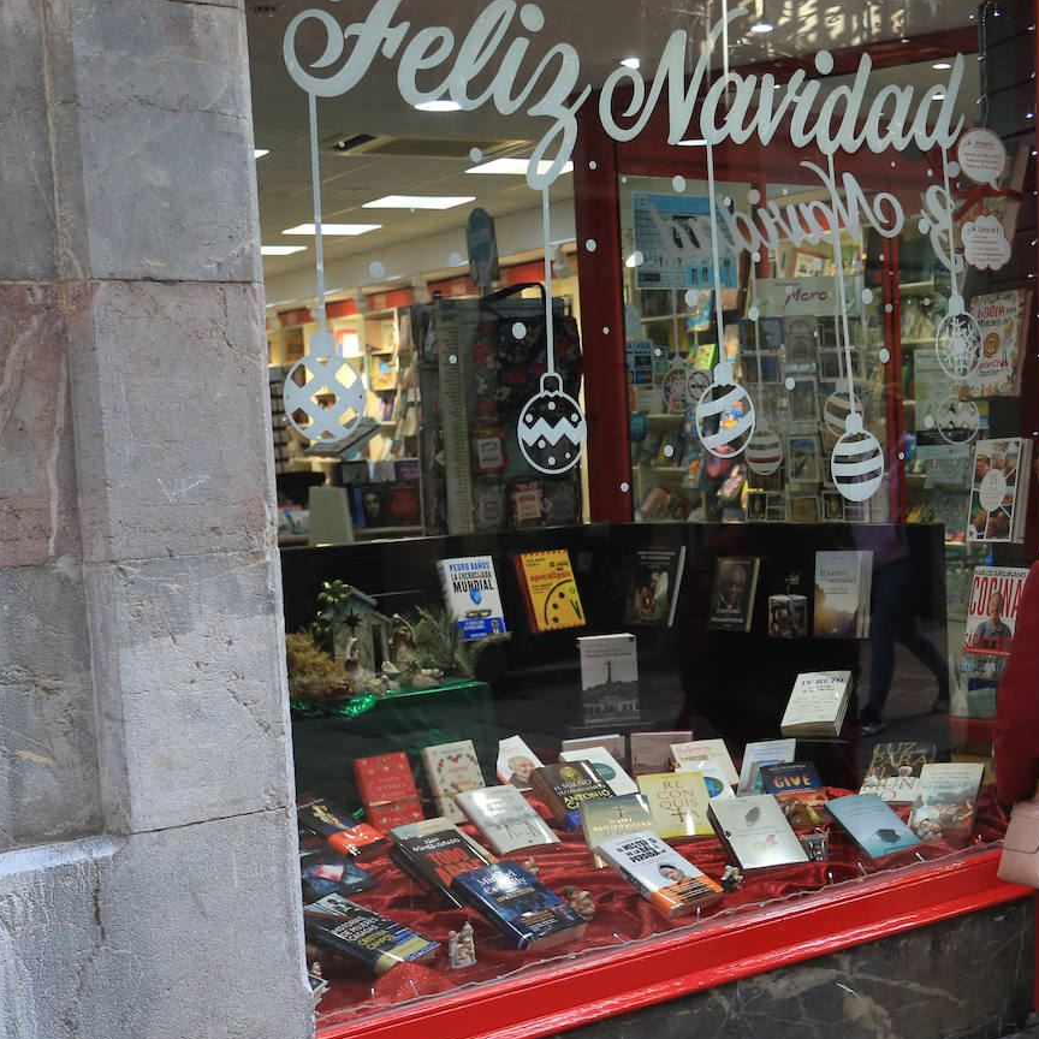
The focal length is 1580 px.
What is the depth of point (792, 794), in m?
4.555
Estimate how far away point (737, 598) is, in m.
4.816
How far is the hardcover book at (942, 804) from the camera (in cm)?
459.8
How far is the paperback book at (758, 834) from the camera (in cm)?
429.7
